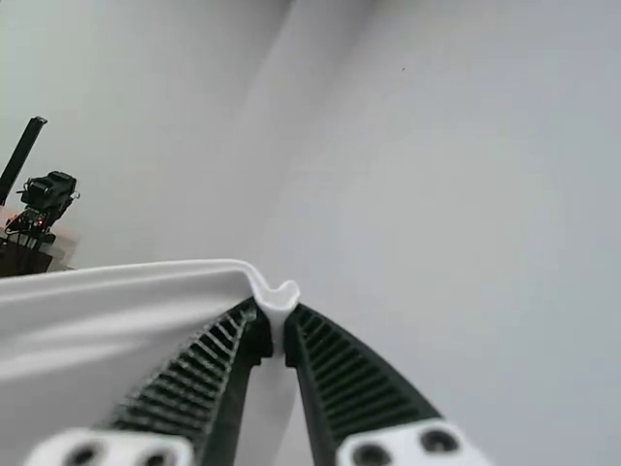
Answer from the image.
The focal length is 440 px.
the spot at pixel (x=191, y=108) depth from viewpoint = 66.8 in.
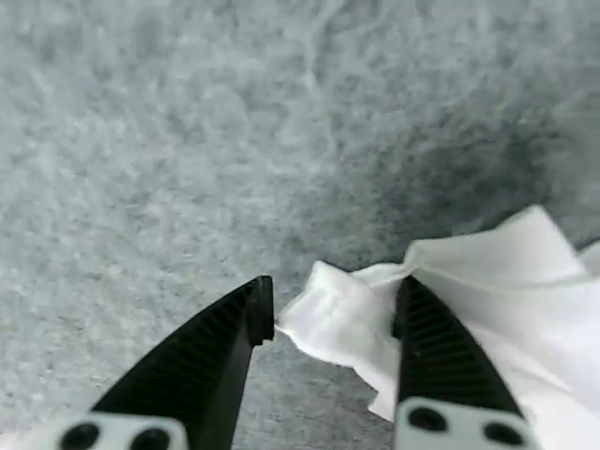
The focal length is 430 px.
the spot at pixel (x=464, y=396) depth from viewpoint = 3.2 in.
